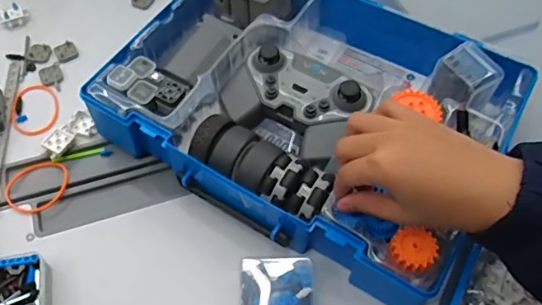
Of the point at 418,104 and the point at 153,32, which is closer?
the point at 418,104

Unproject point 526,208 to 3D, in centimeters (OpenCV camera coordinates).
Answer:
(15.5, 3.5, 31.4)

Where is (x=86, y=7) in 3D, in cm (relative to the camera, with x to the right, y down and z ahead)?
(-23.8, -18.5, 63.7)

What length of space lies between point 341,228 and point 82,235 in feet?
0.799

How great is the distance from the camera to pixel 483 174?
329 millimetres

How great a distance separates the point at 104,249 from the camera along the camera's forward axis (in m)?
0.456

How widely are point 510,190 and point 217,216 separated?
0.255 metres

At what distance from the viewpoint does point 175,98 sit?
468 mm

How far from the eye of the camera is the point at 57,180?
1.620 ft

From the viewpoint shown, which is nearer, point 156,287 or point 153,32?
point 156,287

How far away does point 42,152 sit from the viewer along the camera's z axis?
51.0 cm

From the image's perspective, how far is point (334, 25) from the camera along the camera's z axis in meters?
0.597

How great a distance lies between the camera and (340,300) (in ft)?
1.421

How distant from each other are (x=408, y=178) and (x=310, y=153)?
15.1 cm

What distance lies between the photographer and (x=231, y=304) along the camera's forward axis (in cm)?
42.6

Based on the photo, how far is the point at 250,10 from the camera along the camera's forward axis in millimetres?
551

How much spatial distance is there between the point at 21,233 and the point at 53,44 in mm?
250

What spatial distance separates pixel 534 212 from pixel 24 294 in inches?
15.40

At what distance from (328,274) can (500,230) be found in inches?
6.41

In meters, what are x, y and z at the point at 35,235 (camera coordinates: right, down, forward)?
(-0.225, 0.079, 0.461)
